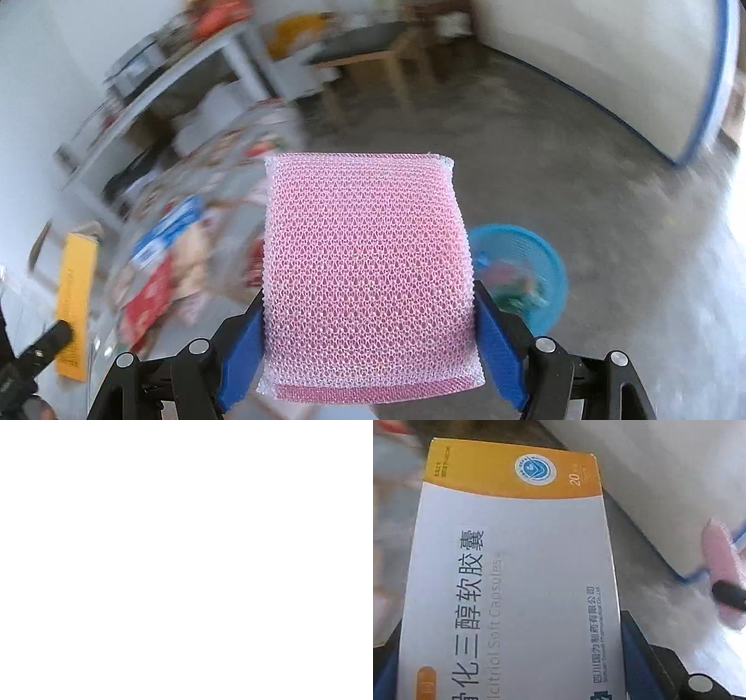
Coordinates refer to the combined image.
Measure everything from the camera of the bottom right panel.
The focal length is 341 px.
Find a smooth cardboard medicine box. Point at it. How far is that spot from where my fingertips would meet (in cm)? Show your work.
Where the fingertips would meet: pixel (517, 622), depth ≈ 13.1 cm
Smooth cardboard medicine box: pixel (512, 601), depth ≈ 10.2 cm
Ahead = object depth - fingertip depth = 10.2 - 13.1 = -2.9 cm
Right of the fingertips ≈ -0.1 cm
Down from the fingertips ≈ -1.4 cm
Distance = sqrt(ahead^2 + right^2 + down^2) = sqrt((-2.9)^2 + (-0.1)^2 + (-1.4)^2) = 3.2 cm
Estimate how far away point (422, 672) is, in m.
0.088
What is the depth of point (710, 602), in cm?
141.1
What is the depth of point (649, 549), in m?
1.488
